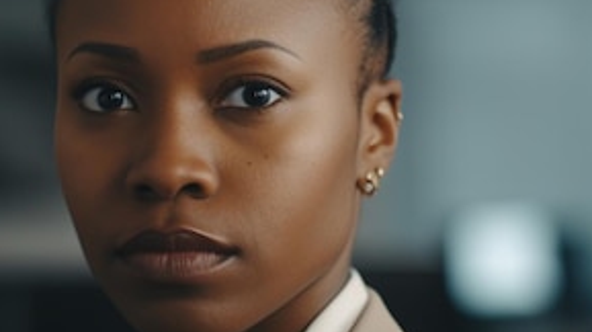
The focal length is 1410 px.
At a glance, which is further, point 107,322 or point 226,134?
point 107,322

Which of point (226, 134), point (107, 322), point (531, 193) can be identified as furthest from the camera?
point (531, 193)

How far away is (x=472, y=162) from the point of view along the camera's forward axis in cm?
458

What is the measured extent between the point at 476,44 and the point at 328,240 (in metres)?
3.46

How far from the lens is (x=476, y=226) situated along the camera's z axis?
4375 millimetres

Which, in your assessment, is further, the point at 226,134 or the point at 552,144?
the point at 552,144

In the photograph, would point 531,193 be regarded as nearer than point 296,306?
No

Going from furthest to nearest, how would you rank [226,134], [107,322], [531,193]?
[531,193] → [107,322] → [226,134]

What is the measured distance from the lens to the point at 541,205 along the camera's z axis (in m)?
4.45

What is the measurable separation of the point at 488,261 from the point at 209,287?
10.4 ft

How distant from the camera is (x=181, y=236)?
101 centimetres

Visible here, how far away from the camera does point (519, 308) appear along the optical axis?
419cm

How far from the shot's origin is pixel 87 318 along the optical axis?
2.33 metres

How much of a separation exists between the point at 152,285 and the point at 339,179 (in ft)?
0.53

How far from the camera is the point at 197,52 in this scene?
1.01m

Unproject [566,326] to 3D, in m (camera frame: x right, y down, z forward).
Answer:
(0.80, 0.48, 4.22)

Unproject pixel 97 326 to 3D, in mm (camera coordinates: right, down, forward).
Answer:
(-330, 267, 2330)

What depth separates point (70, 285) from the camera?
2372mm

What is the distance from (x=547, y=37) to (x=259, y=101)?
3561mm

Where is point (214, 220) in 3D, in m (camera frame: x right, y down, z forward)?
(-0.06, 0.04, 1.01)

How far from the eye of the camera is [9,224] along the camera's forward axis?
3653 mm

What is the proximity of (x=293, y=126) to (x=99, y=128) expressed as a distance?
0.15 metres

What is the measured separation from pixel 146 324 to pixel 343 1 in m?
0.29
